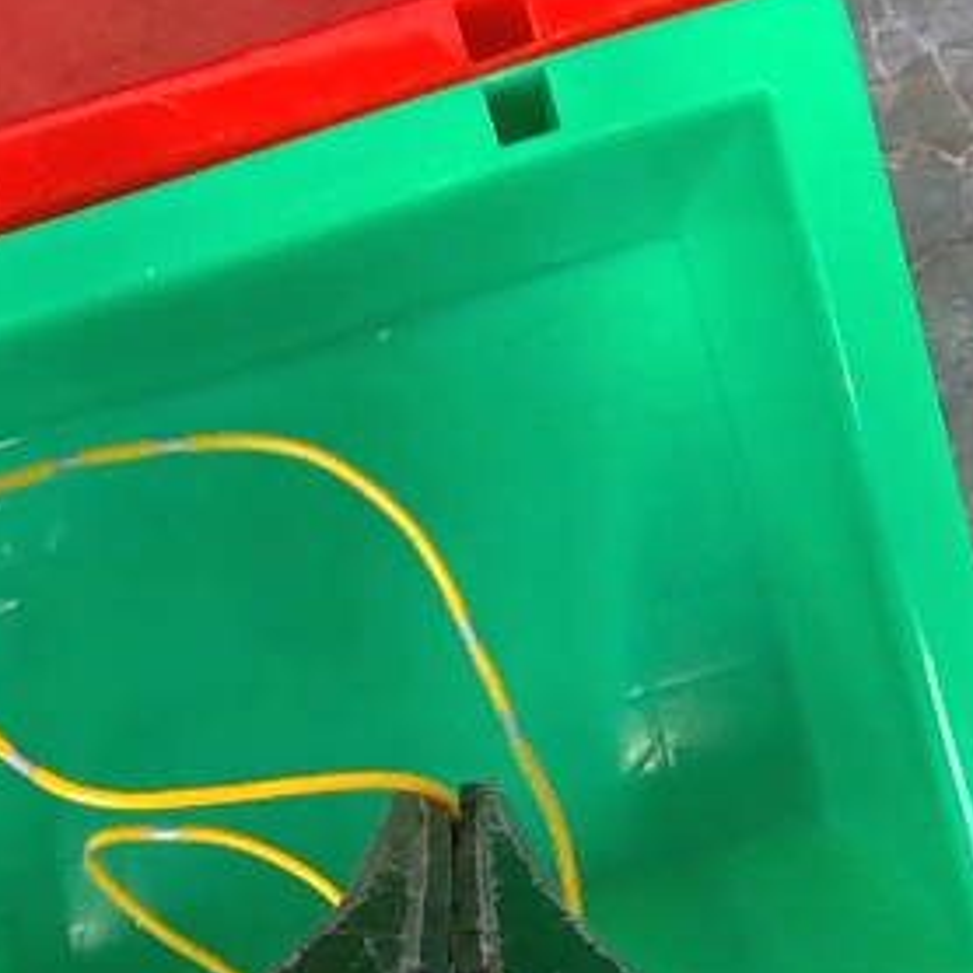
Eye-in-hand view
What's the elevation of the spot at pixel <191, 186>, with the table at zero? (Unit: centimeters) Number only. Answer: 8.0
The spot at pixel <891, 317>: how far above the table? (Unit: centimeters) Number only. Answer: 8.1
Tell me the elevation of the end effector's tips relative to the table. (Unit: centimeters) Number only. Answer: 8.2
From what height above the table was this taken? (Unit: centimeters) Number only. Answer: 22.8
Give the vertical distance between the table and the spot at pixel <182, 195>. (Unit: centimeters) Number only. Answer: 8.0
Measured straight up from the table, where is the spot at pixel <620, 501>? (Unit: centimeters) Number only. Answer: 0.0
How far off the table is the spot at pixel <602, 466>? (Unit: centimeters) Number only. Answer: 0.0
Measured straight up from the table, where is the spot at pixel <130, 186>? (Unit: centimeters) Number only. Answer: 7.7
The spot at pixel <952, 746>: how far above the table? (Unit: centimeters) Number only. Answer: 8.0
